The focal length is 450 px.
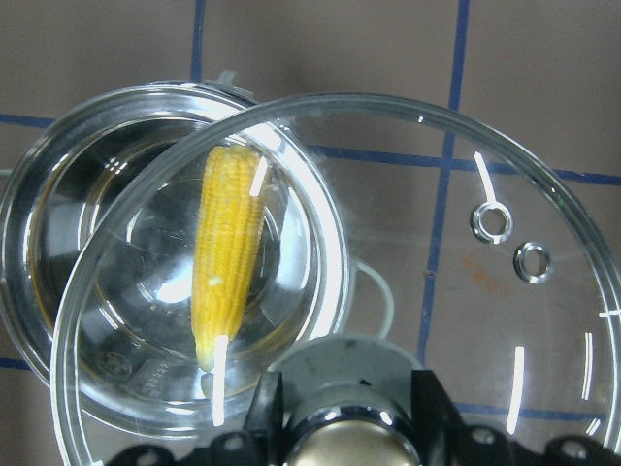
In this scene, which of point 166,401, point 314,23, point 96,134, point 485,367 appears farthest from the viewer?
point 485,367

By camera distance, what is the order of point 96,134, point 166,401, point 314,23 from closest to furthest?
1. point 96,134
2. point 166,401
3. point 314,23

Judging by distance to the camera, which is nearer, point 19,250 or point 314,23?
point 19,250

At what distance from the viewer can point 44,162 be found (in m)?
0.31

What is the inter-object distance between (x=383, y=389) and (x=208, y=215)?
223 mm

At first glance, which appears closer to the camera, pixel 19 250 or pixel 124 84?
pixel 19 250

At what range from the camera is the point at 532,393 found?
17.56 inches

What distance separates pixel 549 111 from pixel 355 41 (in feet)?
0.63

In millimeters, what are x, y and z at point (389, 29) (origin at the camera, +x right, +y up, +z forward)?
(70, 185, 407)

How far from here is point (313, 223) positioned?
0.31 meters

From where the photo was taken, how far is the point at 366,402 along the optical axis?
13.6 centimetres

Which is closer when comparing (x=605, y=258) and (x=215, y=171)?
(x=605, y=258)

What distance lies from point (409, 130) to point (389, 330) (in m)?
0.19

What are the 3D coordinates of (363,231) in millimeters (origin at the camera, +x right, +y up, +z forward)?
(49, 3, 428)

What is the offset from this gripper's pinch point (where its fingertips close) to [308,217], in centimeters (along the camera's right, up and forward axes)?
(-1.5, 6.9, 14.9)

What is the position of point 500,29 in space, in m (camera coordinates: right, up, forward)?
(0.171, 0.186, 0.408)

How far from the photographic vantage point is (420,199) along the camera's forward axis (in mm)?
424

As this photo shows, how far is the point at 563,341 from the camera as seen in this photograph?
1.444ft

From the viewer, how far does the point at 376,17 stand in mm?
406

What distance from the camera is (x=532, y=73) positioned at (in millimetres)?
412

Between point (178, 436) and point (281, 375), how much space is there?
0.22 meters

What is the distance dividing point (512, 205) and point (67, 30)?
1.448 feet

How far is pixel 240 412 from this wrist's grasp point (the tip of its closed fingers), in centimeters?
19.6

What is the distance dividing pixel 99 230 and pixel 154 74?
266 mm

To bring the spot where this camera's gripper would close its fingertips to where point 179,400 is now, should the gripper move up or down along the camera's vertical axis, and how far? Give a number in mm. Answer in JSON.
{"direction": "down", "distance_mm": 68}

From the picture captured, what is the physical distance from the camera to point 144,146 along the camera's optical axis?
0.35 meters

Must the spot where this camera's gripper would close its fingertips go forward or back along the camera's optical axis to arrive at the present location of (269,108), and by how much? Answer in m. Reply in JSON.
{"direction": "forward", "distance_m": 0.033}
